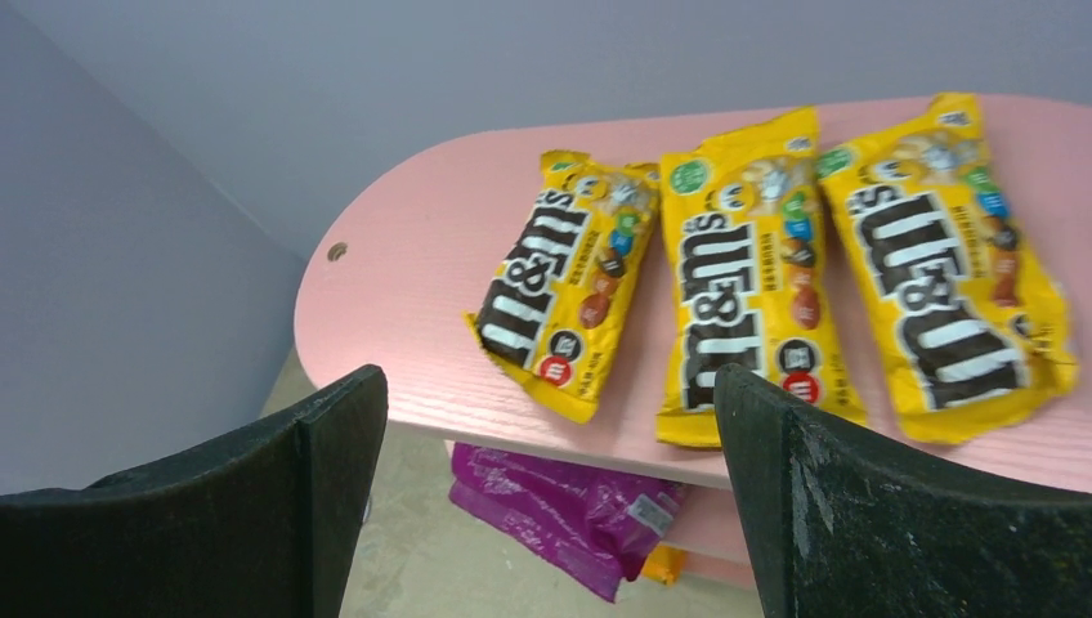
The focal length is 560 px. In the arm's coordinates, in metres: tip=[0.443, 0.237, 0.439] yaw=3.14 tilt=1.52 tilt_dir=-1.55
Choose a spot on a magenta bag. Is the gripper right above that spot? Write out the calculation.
Magenta bag: pixel (589, 515)
Spot straight below the gripper: (612, 461)
Error right in the image ≈ -0.042 m
Error up in the image ≈ 0.016 m (as if seen from straight overhead; perspective puts the point's pixel below the landing spot)
Image right, in the arm's axes = (cos(yaw), sin(yaw)) = (cos(3.14), sin(3.14)) = (-1.000, 0.002)
Image up, in the arm's axes = (-sin(yaw), cos(yaw)) = (-0.002, -1.000)
Move = error right × image right + error up × image up = -0.042 × (-1.000, 0.002) + 0.016 × (-0.002, -1.000) = (0.042, -0.016) m
New position = tip + move = (0.443, 0.237) + (0.042, -0.016) = (0.485, 0.221) m
Length of the move = √(0.042² + (-0.016)²) = 0.045 m
Lined up (within 0.02 m)? 0.045 ≥ 0.02, so no
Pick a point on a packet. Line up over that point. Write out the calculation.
Packet: pixel (965, 301)
Spot straight below the gripper: (612, 461)
Error right in the image ≈ 0.118 m
Error up in the image ≈ 0.027 m
Image right, in the arm's axes = (cos(yaw), sin(yaw)) = (cos(3.14), sin(3.14)) = (-1.000, 0.002)
Image up, in the arm's axes = (-sin(yaw), cos(yaw)) = (-0.002, -1.000)
Move = error right × image right + error up × image up = 0.118 × (-1.000, 0.002) + 0.027 × (-0.002, -1.000) = (-0.118, -0.027) m
New position = tip + move = (0.443, 0.237) + (-0.118, -0.027) = (0.325, 0.210) m
Length of the move = √((-0.118)² + (-0.027)²) = 0.121 m
Lined up to begin with (within 0.02 m)? 0.121 ≥ 0.02, so no
